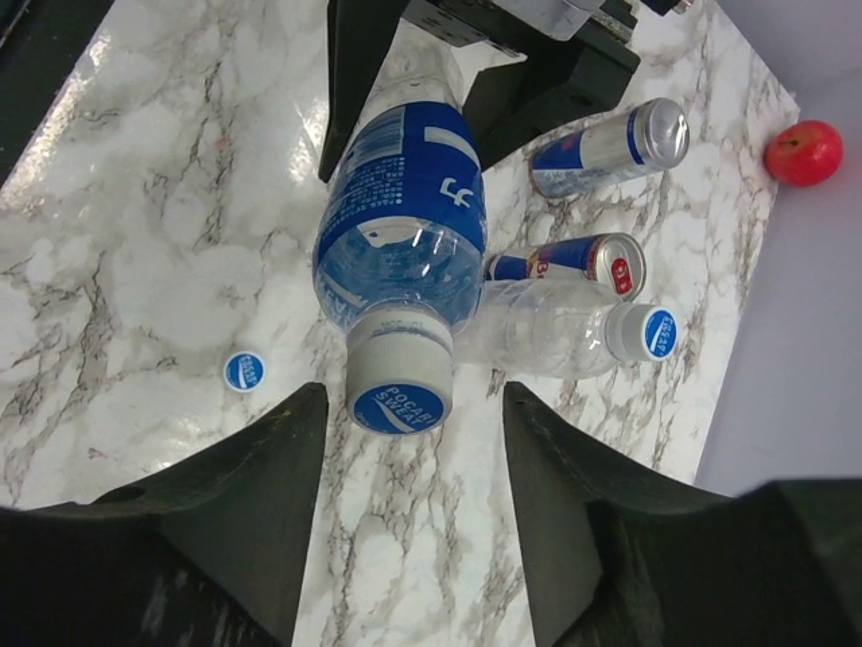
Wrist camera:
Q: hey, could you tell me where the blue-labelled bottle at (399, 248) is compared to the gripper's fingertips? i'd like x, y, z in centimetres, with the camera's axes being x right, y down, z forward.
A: [-0.4, -4.2, 0.5]
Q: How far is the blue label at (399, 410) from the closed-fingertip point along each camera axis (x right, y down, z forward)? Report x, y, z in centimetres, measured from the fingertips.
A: [-0.3, 0.3, -0.7]
